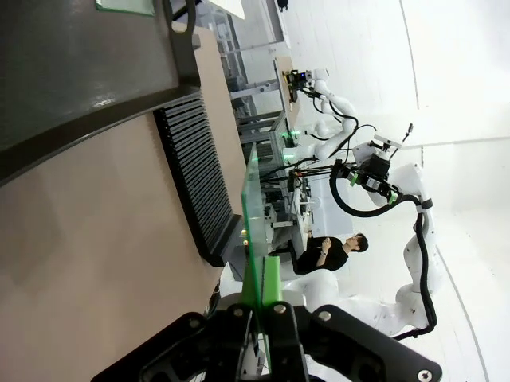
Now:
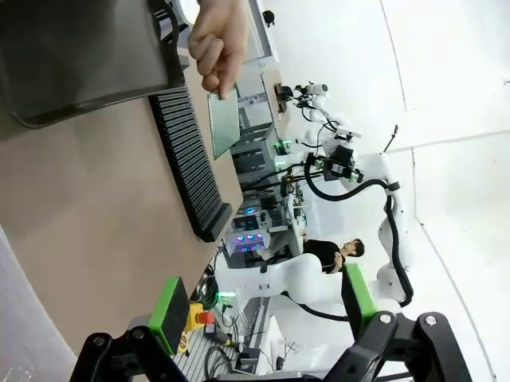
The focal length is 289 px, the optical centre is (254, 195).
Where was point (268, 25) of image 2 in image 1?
[281, 9]
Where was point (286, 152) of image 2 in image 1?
[294, 144]
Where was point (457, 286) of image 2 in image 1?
[459, 292]
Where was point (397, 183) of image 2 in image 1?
[430, 200]
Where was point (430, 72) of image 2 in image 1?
[446, 71]
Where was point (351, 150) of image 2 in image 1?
[387, 162]
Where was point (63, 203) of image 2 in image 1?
[20, 251]
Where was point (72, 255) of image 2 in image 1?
[38, 321]
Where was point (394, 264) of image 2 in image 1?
[421, 291]
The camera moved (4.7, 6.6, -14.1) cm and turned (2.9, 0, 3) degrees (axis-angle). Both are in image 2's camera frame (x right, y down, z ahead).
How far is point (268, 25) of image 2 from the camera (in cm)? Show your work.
Match in image 1: (281, 9)
Lens distortion: too large to triangulate
Estimated depth ≈ 306.7 cm
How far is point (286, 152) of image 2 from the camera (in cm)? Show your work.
Match in image 1: (294, 144)
Lens distortion: small
With the camera's turn undone = (294, 144) rotated by (-2.9, 0, -3) degrees = (291, 157)
Disparity in x = 291 − 286 = 5 px, too small to triangulate
Estimated depth ≈ 282.8 cm
